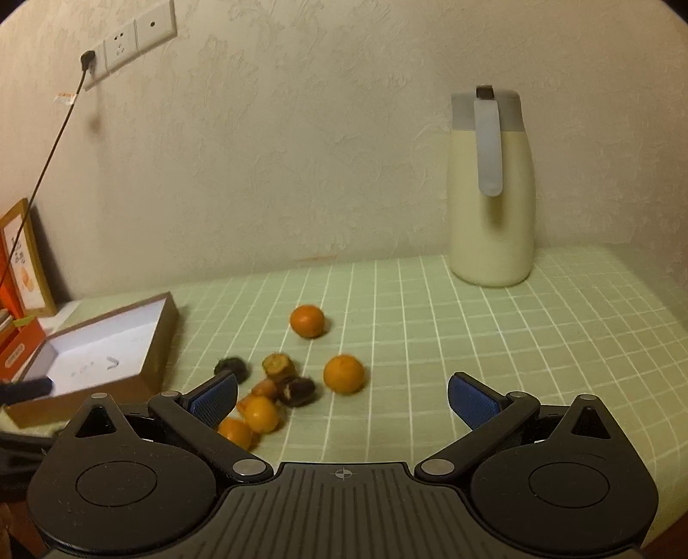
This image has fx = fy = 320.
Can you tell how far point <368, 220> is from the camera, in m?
0.536 m
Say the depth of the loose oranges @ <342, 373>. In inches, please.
11.6 in
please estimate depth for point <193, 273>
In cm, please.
62.1 cm
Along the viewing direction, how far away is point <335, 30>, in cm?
37.1 cm
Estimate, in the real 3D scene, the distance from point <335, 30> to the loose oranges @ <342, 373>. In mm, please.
487 mm
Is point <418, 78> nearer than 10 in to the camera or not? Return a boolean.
false
